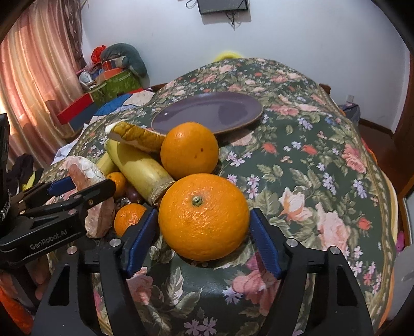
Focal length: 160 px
(1) I'd like to know the width of the large orange at pixel column 204, row 217. Measure in inches.
Solution: 2.4in
(2) I'd like to know which is nearer the camera: the large orange at pixel column 204, row 217 or the table at pixel column 323, row 160.
Solution: the large orange
(3) The small mandarin at pixel column 128, row 217 — depth? Measure in inches.
Solution: 4.7in
